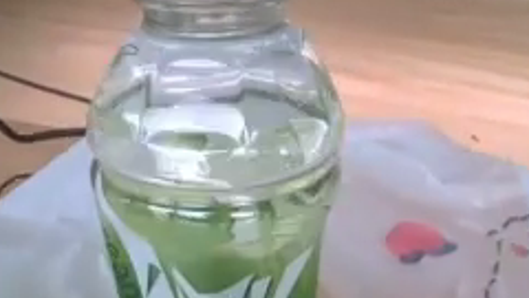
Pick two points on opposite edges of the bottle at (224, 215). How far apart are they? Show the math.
True size ~ 6.3 cm
Opposite edges: (98, 206), (325, 223)
Apparent size = sqrt((325 - 98)**2 + (223 - 206)**2) = 228 px
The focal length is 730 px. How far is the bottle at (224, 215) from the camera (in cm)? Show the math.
Distance = focal length * true size / apparent size = 730 * 6.3 / 228 = 20.2 cm
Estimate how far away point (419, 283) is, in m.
0.350
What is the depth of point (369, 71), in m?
0.531
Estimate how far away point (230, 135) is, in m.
0.179
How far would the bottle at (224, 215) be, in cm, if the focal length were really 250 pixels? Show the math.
Distance = focal length * true size / apparent size = 250 * 6.3 / 228 = 6.9 cm
